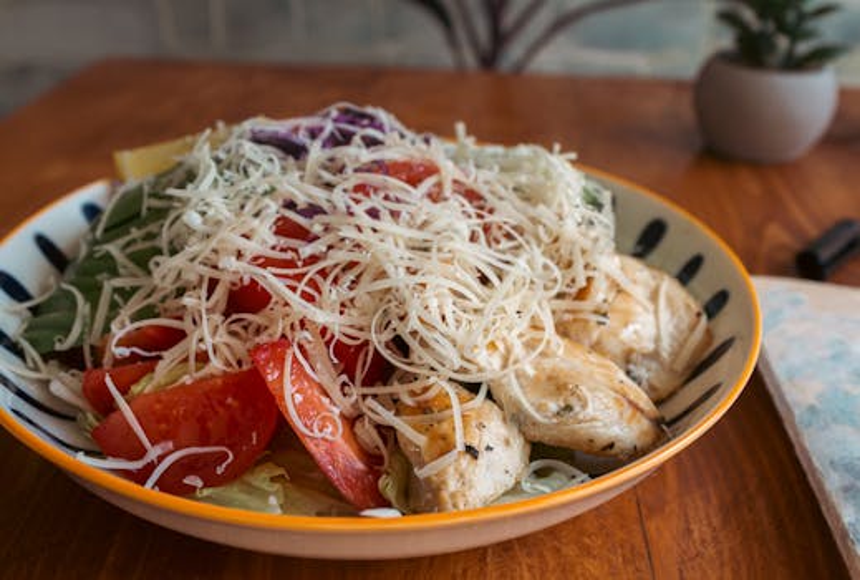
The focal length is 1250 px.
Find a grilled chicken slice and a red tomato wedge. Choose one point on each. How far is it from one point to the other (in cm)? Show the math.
Grilled chicken slice: at (580, 403), depth: about 38.2 cm
Red tomato wedge: at (196, 426), depth: about 38.1 cm
Gap across the image: about 11.7 cm
Depth gap = 38.2 - 38.1 = 0.1 cm
Distance = sqrt(gap across the image^2 + depth gap^2) = sqrt(11.7^2 + 0.1^2) = 11.7 cm
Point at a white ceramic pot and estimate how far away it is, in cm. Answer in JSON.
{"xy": [763, 110], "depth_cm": 68.3}
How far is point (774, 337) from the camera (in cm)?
46.3
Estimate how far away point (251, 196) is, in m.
0.429
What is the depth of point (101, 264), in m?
0.455
